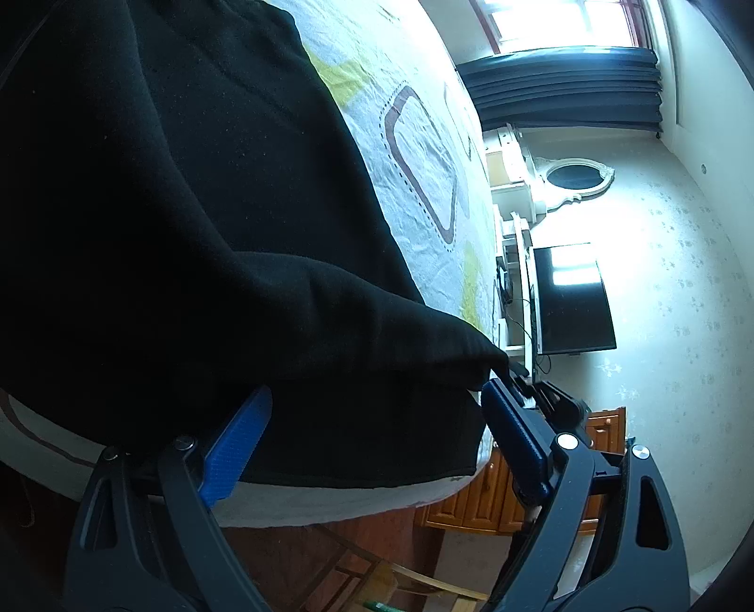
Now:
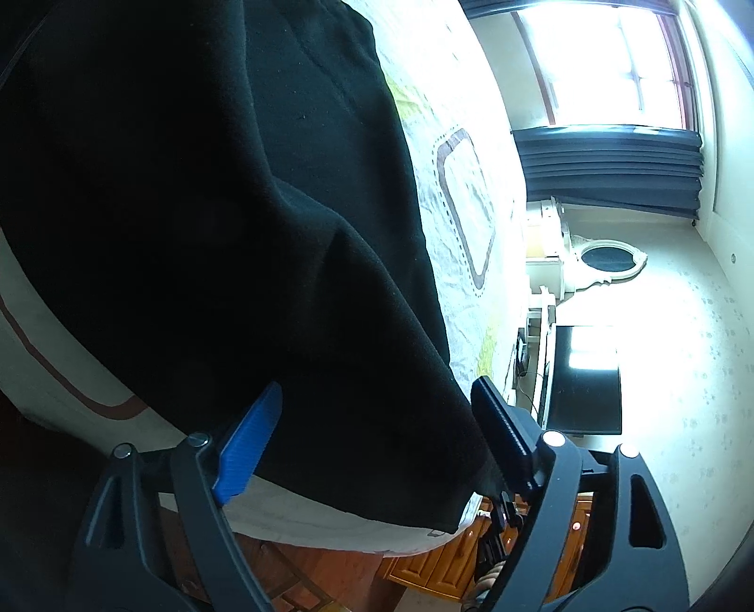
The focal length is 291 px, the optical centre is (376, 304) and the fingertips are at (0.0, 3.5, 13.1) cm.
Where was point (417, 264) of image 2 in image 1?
[386, 255]
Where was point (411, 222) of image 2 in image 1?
[371, 217]
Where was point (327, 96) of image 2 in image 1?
[260, 119]
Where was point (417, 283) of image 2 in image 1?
[390, 274]
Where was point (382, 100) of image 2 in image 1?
[318, 98]
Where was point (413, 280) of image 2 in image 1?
[386, 273]
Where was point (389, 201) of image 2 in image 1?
[344, 197]
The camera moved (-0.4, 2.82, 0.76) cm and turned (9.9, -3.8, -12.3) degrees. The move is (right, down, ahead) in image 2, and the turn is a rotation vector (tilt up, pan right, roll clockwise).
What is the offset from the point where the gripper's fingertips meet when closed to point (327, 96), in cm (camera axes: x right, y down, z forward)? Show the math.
Same point in image 1: (260, 119)
Lens distortion: large, but it has little effect on this depth
Corrected for the turn = (260, 119) rotated by (-9.9, 3.8, 12.3) degrees = (323, 170)
Disparity in y = 170 − 96 = 74 px
Pixels from centre = 170 − 304 = -134 px
Depth = (focal length × move down − pixels from centre × move ahead) ÷ disparity = (291 × 2.82 − (-134) × 0.76) ÷ 74 = (820.62 − (-101.84)) ÷ 74 = 922.46 ÷ 74 = 12.5 cm
Right of the camera ≈ -2.6 cm
Down from the camera ≈ -11.2 cm
From the fingertips = (right, down, depth) − fingertips = (-2.6, -11.2, 12.5) − (0.0, 3.5, 13.1) = (-2.6, -14.7, -0.6) cm
Between the fingers? no
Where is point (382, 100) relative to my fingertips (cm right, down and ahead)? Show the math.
Same point in image 1: (318, 98)
Lens distortion: large, but it has little effect on this depth
Corrected for the turn = (318, 98) rotated by (-9.9, 3.8, 12.3) degrees = (378, 162)
Disparity in y = 162 − 100 = 62 px
Pixels from centre = 162 − 304 = -142 px
Depth = (focal length × move down − pixels from centre × move ahead) ÷ disparity = (291 × 2.82 − (-142) × 0.76) ÷ 62 = (820.62 − (-107.92)) ÷ 62 = 928.54 ÷ 62 = 15.0 cm
Right of the camera ≈ 0.4 cm
Down from the camera ≈ -12.9 cm
From the fingertips = (right, down, depth) − fingertips = (0.4, -12.9, 15.0) − (0.0, 3.5, 13.1) = (0.4, -16.4, 1.9) cm
Between the fingers? no
